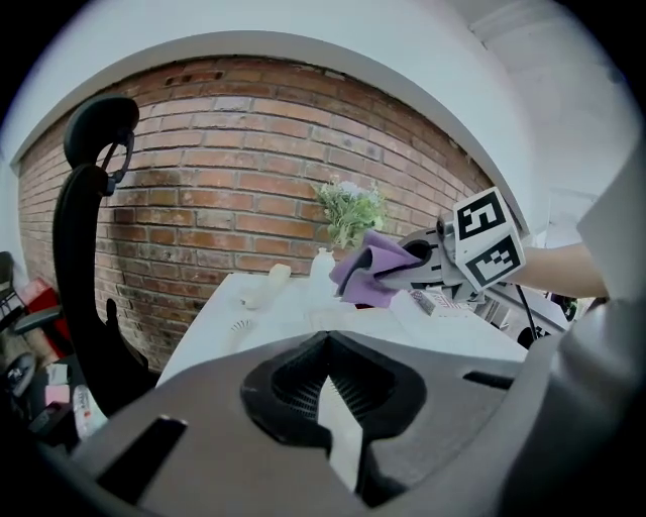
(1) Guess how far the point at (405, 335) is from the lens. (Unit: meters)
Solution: about 0.211 m
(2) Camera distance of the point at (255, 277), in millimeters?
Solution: about 438 mm
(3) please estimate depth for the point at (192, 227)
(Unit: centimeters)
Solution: about 36.2 cm
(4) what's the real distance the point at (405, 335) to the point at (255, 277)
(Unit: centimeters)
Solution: about 41.1 cm
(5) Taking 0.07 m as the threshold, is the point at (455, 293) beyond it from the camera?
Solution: yes
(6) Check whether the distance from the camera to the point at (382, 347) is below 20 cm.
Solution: yes
